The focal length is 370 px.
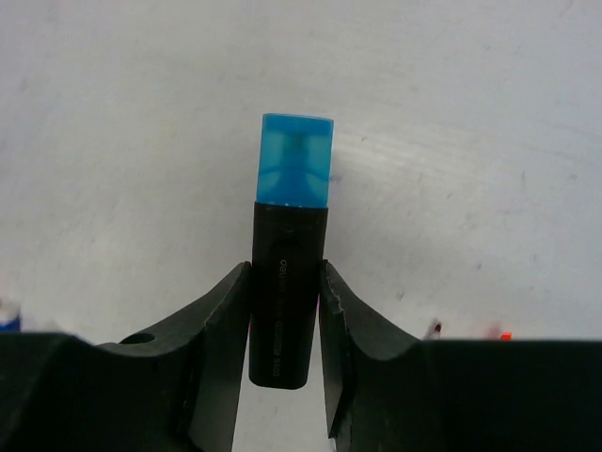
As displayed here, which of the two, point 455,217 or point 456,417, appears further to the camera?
point 455,217

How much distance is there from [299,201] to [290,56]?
116 millimetres

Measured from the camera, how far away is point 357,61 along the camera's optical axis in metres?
0.20

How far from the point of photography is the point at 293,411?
232 millimetres

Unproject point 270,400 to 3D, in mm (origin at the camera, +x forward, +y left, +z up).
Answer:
(233, 20, -107)

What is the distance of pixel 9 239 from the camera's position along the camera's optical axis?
0.24m

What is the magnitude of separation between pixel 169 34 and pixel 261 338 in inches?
7.13

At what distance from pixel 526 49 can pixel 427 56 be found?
5.2 centimetres

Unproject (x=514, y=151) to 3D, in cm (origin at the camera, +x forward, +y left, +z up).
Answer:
(20.1, -11.7, 4.4)

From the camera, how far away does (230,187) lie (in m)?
0.22

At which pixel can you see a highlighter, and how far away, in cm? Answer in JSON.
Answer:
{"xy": [285, 311], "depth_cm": 13.9}

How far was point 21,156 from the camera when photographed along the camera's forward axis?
0.752 ft

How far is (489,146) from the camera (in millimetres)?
202

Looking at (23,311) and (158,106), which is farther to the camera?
(23,311)

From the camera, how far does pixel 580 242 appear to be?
8.00 inches

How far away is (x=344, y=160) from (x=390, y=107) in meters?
0.04

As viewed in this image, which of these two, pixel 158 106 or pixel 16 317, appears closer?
pixel 158 106

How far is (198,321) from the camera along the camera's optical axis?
0.09 metres
